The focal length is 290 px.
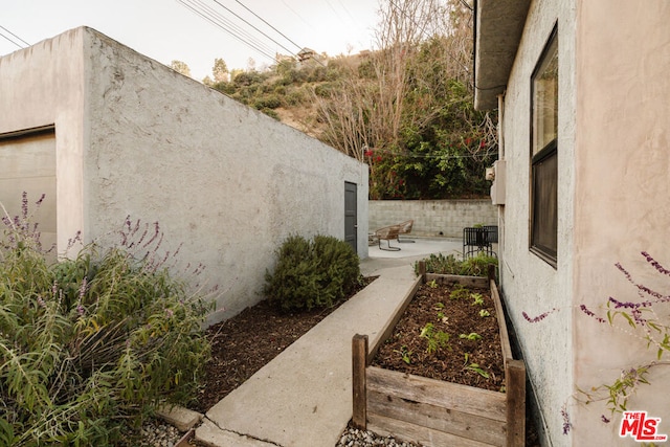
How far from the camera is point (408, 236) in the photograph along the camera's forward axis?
45.7ft

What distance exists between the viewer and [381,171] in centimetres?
1509

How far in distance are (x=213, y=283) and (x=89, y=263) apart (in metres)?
1.58

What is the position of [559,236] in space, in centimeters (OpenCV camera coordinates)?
(118, 7, 154)

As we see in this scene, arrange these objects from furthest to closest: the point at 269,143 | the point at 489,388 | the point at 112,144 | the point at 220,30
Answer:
the point at 220,30 → the point at 269,143 → the point at 112,144 → the point at 489,388

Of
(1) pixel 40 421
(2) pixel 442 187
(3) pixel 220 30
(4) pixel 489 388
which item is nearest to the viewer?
(1) pixel 40 421

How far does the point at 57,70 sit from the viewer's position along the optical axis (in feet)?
8.87

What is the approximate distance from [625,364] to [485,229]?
6662 millimetres

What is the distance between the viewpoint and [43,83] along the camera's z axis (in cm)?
283

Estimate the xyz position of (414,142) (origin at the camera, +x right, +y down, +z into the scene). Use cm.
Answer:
(385, -392, 1423)

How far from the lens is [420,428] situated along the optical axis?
75.9 inches

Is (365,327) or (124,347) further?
(365,327)

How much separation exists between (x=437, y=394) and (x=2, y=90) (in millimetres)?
5042

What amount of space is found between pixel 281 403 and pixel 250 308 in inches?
89.6

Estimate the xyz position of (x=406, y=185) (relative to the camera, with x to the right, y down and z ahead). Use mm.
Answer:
(3599, -1891, 14680)

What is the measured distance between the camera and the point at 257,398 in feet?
8.23

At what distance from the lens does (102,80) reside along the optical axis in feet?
8.75

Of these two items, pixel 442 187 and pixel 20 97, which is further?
pixel 442 187

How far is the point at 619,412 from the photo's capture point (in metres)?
1.26

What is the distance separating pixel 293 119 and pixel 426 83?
10.7 meters

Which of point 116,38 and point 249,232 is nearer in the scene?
point 116,38

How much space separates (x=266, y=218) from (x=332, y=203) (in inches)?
97.9

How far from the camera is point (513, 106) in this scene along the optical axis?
349cm
